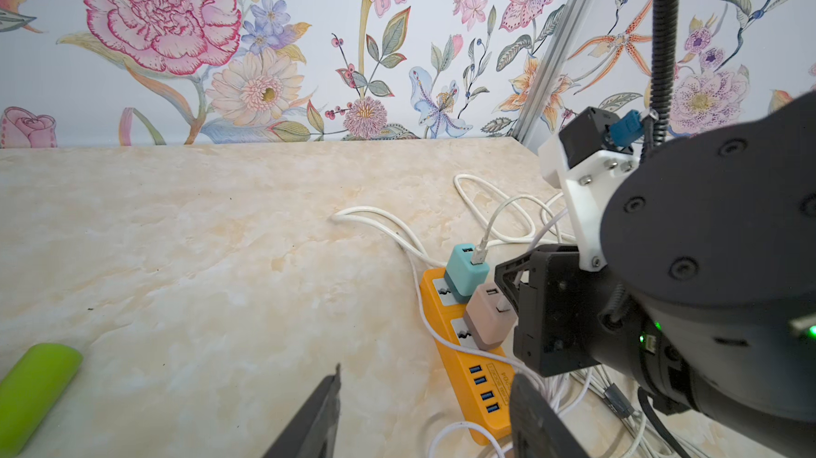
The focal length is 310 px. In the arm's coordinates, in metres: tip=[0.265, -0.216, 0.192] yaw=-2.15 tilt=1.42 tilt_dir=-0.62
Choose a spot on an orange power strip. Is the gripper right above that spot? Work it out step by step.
Orange power strip: pixel (471, 381)
Spot straight below the gripper: below the picture
Gap right in the picture ≈ 0.076 m
Gap up in the picture ≈ 0.085 m
Picture right, in the arm's axes = (cos(yaw), sin(yaw)) = (cos(-2.15), sin(-2.15)) = (-0.547, -0.837)
Picture up, in the arm's axes = (-sin(yaw), cos(yaw)) = (0.837, -0.547)
Move = gap right * picture right + gap up * picture up = 0.076 * (-0.547, -0.837) + 0.085 * (0.837, -0.547) = (0.030, -0.110) m
New position = tip + move = (0.265, -0.216) + (0.030, -0.110) = (0.295, -0.326) m
Distance to move = sqrt(0.030^2 + (-0.110)^2) = 0.114 m
Lined up (within 0.02 m)? 0.114 >= 0.02, so no
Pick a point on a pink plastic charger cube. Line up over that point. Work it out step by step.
Pink plastic charger cube: pixel (489, 319)
Spot straight below the gripper: below the picture
Gap right in the picture ≈ 0.085 m
Gap up in the picture ≈ 0.122 m
Picture right, in the arm's axes = (cos(yaw), sin(yaw)) = (cos(-2.15), sin(-2.15)) = (-0.547, -0.837)
Picture up, in the arm's axes = (-sin(yaw), cos(yaw)) = (0.837, -0.547)
Move = gap right * picture right + gap up * picture up = 0.085 * (-0.547, -0.837) + 0.122 * (0.837, -0.547) = (0.056, -0.138) m
New position = tip + move = (0.265, -0.216) + (0.056, -0.138) = (0.321, -0.354) m
Distance to move = sqrt(0.056^2 + (-0.138)^2) = 0.149 m
Lined up already (within 0.02 m)? 0.149 >= 0.02, so no
